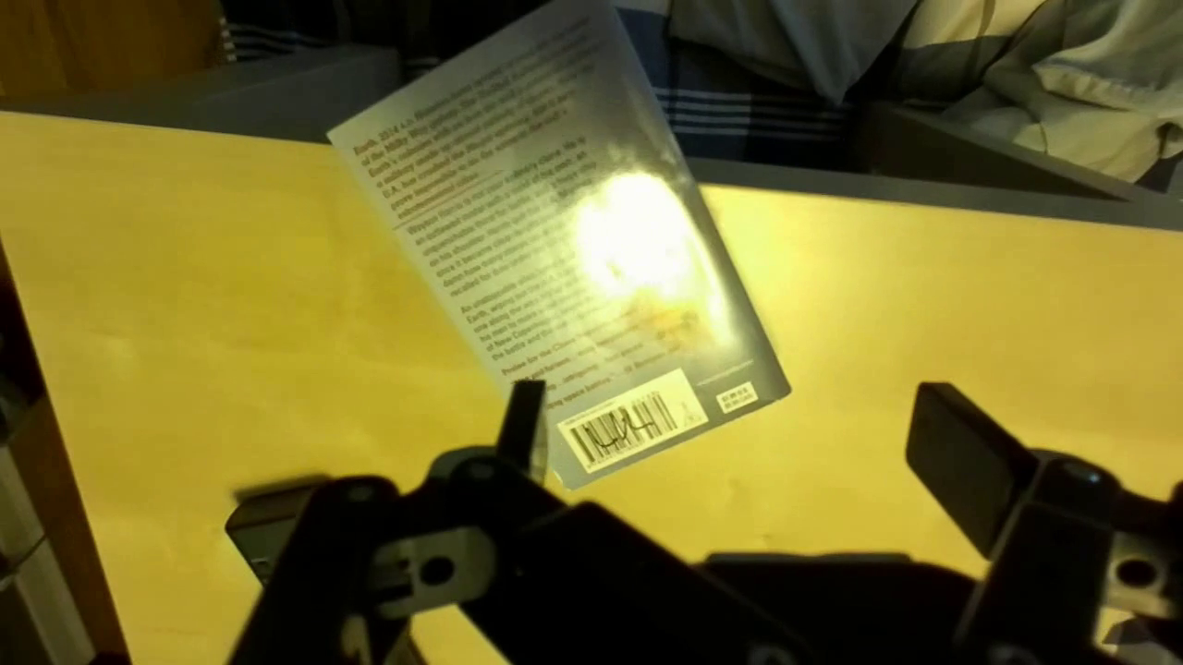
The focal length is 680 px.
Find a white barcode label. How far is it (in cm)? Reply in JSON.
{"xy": [651, 412], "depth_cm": 28.5}
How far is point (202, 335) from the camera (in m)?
0.300
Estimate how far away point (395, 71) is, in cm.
62.0
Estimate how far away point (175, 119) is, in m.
0.271
